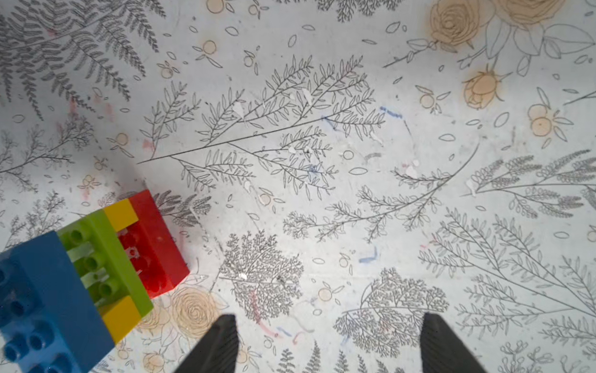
The surface at [573, 349] from the surface at [334, 188], distance? Spell it out. Seventeen centimetres.
From the camera, how far is the surface at [573, 349]? Spell it out. Nineteen centimetres.
Who is nearer to the camera, the surface at [334, 188] or the surface at [19, 267]? The surface at [19, 267].
